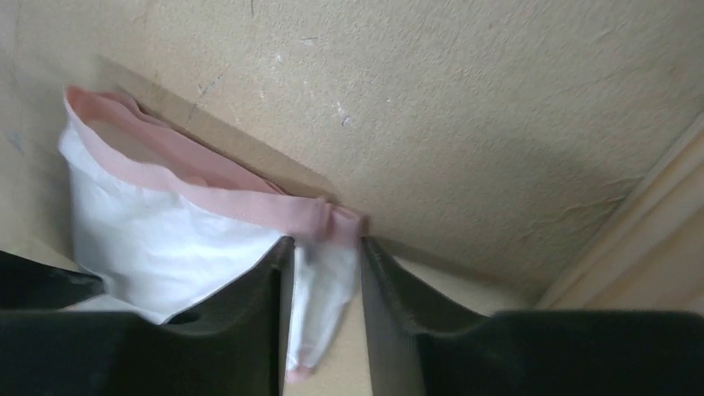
Which way should the pink waistband @ <233, 193> slide to reach the nearer side edge of the photo, left or right? Format: JSON
Answer: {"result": "left"}
Does the pink waistband @ <233, 193> come after or before the image centre in a left-to-right scan? Format: JSON
Answer: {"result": "before"}
